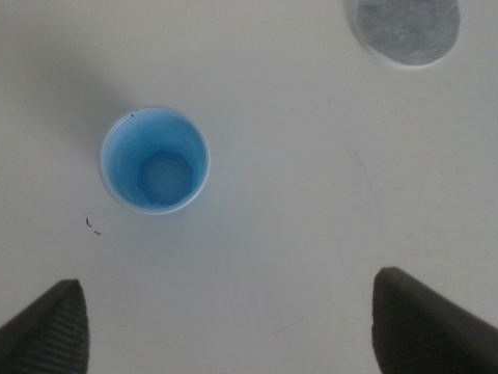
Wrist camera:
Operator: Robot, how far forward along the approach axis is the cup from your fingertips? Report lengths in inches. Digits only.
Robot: 10.4
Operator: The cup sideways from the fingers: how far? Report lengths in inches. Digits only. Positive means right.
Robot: -2.2
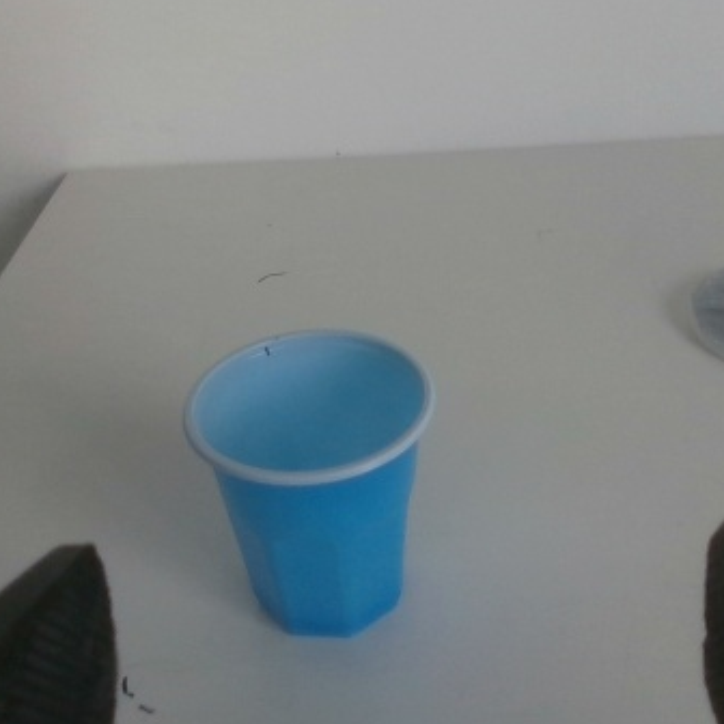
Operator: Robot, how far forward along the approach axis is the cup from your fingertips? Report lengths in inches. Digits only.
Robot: 8.0
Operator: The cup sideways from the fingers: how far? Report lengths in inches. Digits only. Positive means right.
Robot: -1.1
